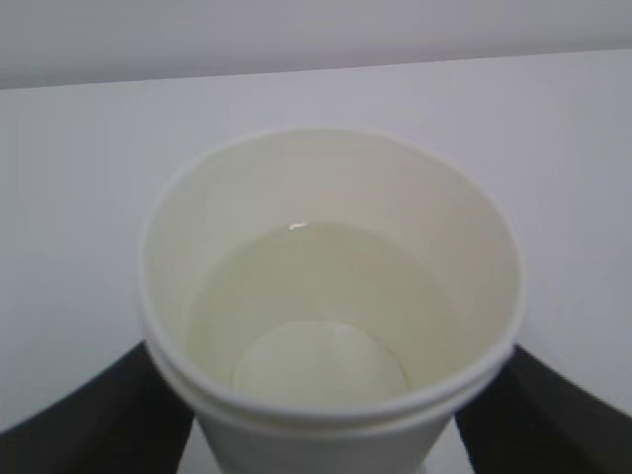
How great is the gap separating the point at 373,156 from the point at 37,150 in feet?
0.707

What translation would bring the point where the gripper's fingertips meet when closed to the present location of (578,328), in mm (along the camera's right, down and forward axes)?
(91, 7, 54)

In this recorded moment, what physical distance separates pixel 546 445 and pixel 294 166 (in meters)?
0.074

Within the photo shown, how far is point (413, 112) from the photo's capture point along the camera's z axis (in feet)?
0.999

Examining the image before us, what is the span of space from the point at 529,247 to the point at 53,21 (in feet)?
1.004

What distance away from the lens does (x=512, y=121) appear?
0.975 ft

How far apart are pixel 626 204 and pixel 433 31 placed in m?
0.201

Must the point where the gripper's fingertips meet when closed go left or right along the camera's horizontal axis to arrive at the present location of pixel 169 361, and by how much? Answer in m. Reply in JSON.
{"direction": "left", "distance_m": 0.031}

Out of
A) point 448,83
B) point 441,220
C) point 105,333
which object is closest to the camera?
point 441,220

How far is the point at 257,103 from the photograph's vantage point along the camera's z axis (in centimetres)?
30.8

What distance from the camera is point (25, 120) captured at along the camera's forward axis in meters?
0.281

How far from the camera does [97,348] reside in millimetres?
160

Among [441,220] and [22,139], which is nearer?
[441,220]

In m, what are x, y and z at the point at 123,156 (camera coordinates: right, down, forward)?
(-0.100, -0.034, 0.254)

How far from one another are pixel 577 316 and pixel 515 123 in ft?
0.496

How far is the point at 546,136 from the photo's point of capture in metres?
0.283

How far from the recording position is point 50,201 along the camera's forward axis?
22.2 cm

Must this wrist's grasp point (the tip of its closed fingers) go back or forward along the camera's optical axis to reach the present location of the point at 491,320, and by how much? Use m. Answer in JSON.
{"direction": "back", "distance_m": 0.022}

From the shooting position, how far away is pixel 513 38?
1.269 ft

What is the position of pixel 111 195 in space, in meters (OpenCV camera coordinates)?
(-0.095, -0.012, 0.226)

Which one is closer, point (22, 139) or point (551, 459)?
point (551, 459)

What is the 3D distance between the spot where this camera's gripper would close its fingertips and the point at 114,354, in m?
0.079

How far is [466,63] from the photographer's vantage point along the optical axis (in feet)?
1.184

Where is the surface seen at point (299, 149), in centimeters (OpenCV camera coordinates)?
(-0.4, -1.6, 11.2)

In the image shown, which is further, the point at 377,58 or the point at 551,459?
the point at 377,58

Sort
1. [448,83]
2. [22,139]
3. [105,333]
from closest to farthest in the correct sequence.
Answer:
[105,333] → [22,139] → [448,83]

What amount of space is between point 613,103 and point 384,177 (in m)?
0.276
